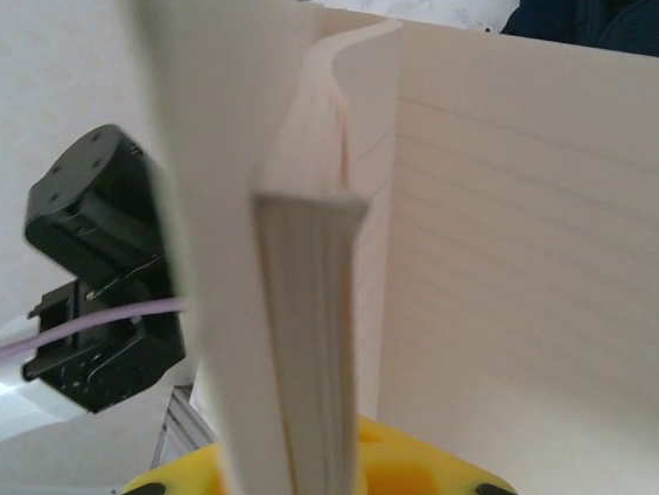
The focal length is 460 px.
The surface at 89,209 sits 192 mm from the camera.
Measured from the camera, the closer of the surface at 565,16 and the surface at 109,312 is the surface at 109,312.
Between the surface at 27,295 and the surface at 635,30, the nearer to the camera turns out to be the surface at 635,30.
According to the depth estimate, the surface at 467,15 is 477 mm from the camera.
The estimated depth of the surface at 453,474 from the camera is 65 mm.
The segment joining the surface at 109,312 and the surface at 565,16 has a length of 377 mm.
